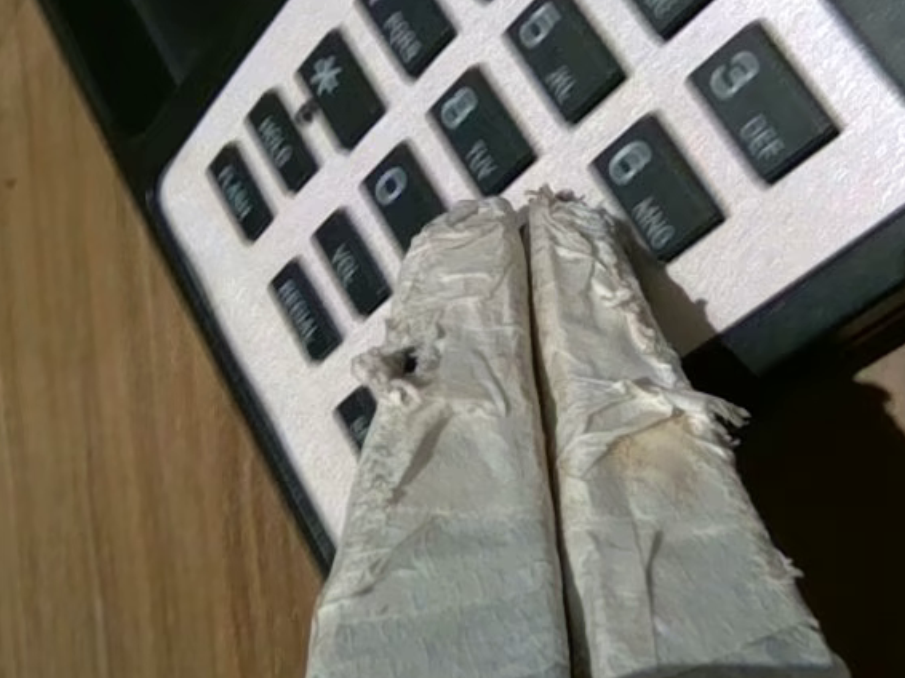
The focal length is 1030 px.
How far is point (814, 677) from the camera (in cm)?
7.0
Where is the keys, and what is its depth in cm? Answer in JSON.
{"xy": [555, 48], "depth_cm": 13.2}
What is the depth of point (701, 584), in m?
0.077
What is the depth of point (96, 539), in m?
0.239
